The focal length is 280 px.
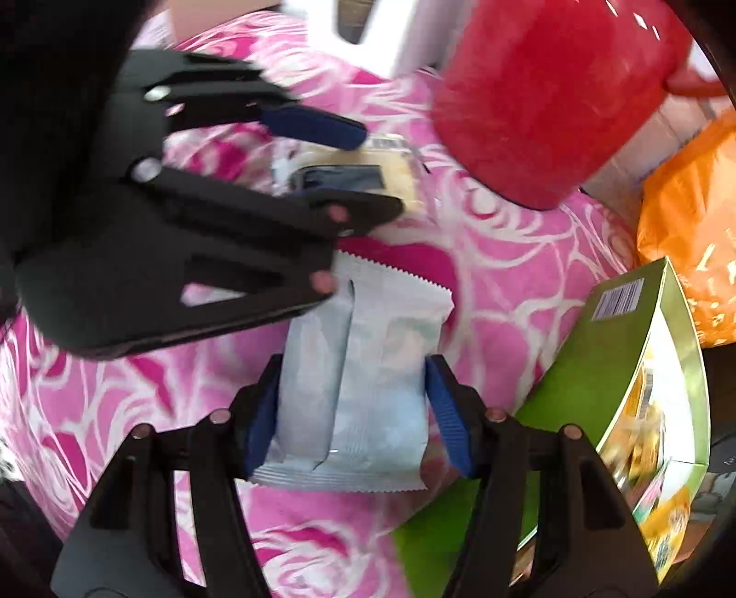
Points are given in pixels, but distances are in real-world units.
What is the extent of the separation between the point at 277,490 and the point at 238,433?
0.228 ft

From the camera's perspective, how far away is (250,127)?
0.498ft

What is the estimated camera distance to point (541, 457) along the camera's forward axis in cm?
5.7

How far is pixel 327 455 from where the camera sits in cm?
9.2

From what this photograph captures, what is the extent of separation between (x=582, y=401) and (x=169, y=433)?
0.154 metres

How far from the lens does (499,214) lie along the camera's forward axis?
0.158 meters

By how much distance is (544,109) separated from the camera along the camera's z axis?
0.111 m

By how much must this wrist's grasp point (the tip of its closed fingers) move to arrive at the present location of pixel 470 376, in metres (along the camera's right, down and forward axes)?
(0.057, 0.008, 0.000)

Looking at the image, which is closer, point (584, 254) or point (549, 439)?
point (549, 439)

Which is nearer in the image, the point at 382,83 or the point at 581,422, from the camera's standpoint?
the point at 581,422

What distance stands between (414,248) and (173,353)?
0.441ft

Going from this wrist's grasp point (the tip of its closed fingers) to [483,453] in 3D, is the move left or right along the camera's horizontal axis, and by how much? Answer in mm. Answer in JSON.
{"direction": "right", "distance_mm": 35}

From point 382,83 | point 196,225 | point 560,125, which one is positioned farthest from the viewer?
point 382,83

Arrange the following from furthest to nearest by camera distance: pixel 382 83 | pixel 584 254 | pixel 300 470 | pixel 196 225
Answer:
pixel 382 83, pixel 584 254, pixel 300 470, pixel 196 225

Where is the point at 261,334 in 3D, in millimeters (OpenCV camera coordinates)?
(-43, 21, 124)

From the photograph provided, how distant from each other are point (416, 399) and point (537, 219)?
0.490 ft

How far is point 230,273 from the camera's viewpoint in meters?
0.064

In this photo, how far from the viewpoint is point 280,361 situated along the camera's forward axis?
0.105m

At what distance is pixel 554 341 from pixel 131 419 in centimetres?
24.6

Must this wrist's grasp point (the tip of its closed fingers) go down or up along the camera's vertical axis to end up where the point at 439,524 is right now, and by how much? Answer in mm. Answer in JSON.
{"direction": "down", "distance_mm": 71}

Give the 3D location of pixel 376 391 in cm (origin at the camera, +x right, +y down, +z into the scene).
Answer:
(0.8, 3.8, 9.9)

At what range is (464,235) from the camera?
0.488 feet

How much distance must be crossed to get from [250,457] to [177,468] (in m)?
0.024

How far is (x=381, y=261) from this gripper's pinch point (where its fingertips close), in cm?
5.2

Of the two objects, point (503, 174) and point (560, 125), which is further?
point (503, 174)

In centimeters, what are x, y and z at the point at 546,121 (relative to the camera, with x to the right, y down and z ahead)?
(11.2, -9.9, 11.6)

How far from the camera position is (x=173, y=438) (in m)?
0.064
